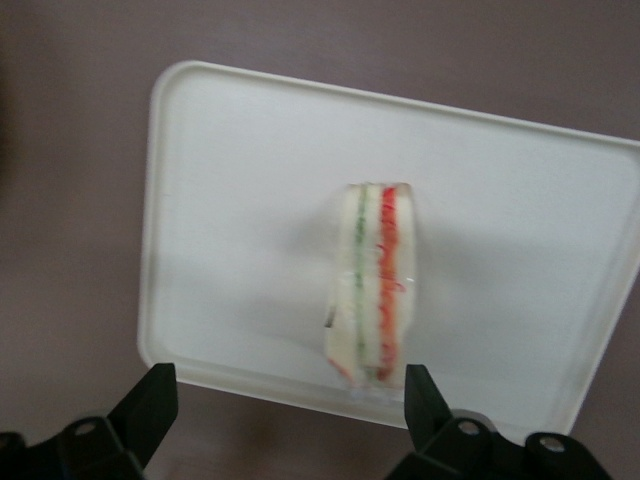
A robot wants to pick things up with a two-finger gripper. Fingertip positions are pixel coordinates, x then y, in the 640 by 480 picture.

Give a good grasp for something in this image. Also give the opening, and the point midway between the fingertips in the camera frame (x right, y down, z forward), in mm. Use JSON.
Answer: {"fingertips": [[304, 303], [436, 313]], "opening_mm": 87, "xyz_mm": [31, 42, 255]}

